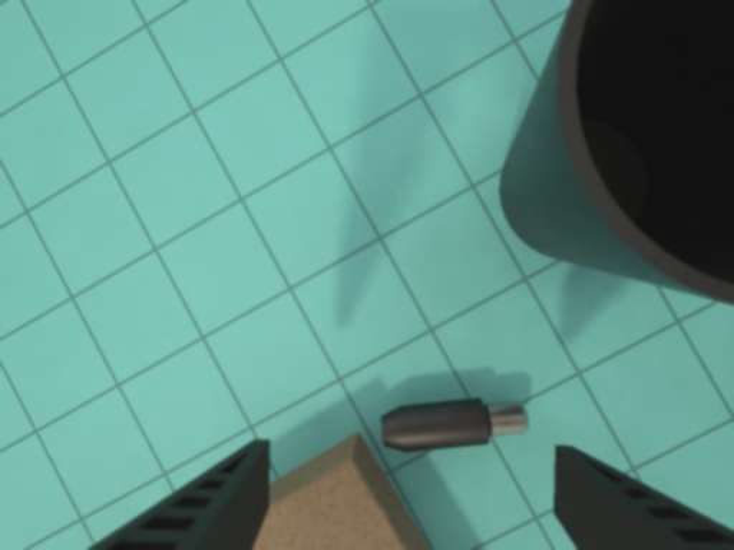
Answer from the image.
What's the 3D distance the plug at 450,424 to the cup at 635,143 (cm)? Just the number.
11.3
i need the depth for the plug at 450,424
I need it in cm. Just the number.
14.0
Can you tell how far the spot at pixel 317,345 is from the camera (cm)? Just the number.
15.8
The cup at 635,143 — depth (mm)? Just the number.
145
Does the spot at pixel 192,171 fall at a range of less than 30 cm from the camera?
Yes
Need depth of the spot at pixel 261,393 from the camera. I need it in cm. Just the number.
16.0
